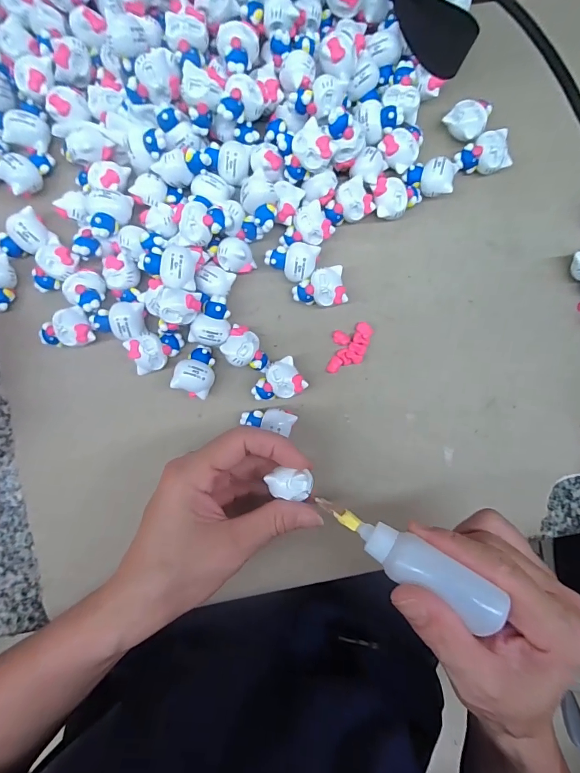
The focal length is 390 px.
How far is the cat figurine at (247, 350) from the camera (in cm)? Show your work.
Endpoints: (226, 338), (268, 365)
Actual size ≈ 3.3 cm
Size in the image = √((268 − 226)² + (365 − 338)²) = 50 px
Depth = focal length × actual size ÷ size in the image = 390 × 3.3 ÷ 50 = 25.7 cm
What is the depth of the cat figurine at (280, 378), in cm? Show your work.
Endpoints: (254, 398), (298, 370)
Actual size ≈ 3.5 cm
Size in the image = √((298 − 254)² + (398 − 370)²) = 52 px
Depth = focal length × actual size ÷ size in the image = 390 × 3.5 ÷ 52 = 26.2 cm
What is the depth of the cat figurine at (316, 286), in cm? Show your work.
Endpoints: (291, 290), (346, 290)
Actual size ≈ 3.7 cm
Size in the image = 346 − 291 = 55 px
Depth = focal length × actual size ÷ size in the image = 390 × 3.7 ÷ 55 = 26.2 cm
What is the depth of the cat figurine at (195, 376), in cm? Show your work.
Endpoints: (209, 348), (189, 395)
Actual size ≈ 3.5 cm
Size in the image = √((209 − 189)² + (395 − 348)²) = 51 px
Depth = focal length × actual size ÷ size in the image = 390 × 3.5 ÷ 51 = 26.8 cm
